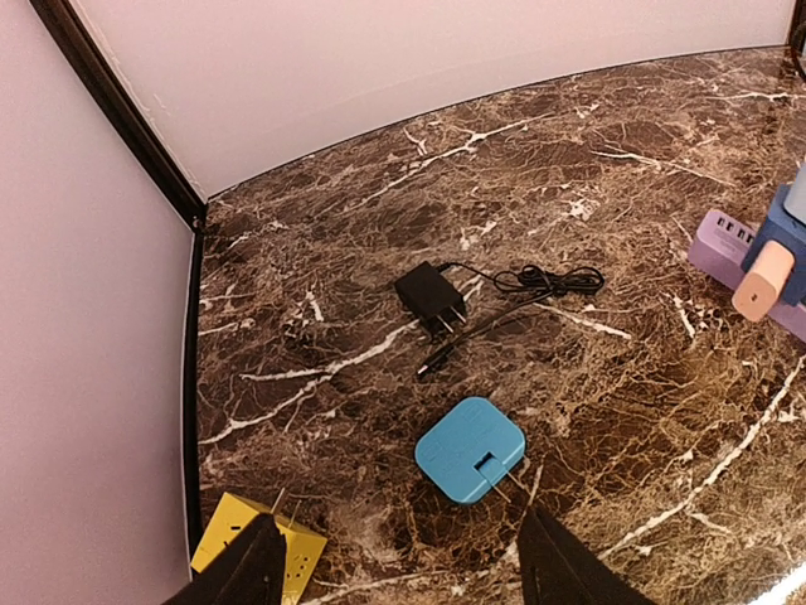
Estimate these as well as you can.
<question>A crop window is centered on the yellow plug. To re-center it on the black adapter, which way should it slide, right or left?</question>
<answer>right</answer>
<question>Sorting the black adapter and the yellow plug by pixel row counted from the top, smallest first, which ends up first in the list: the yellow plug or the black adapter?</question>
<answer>the black adapter</answer>
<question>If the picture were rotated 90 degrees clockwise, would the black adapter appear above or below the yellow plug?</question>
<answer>below</answer>
